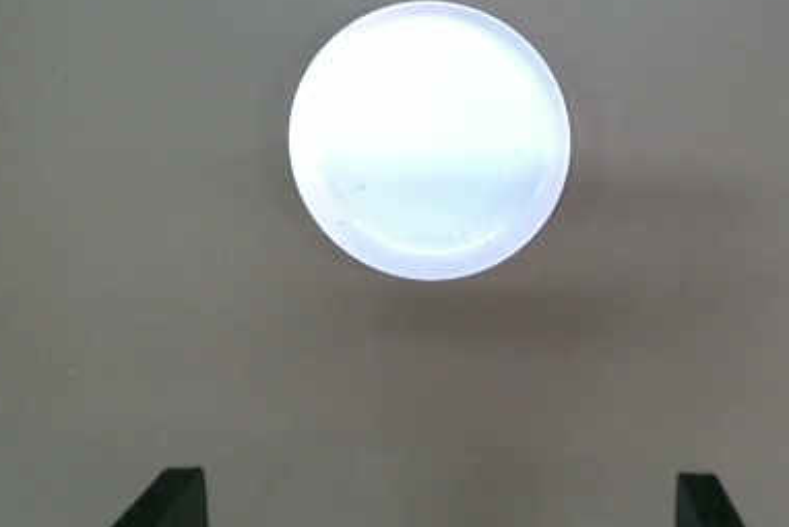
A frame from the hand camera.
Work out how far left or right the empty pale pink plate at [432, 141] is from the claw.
My estimate is 0.033m to the left.
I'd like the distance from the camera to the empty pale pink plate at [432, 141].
The empty pale pink plate at [432, 141] sits about 0.542m away.
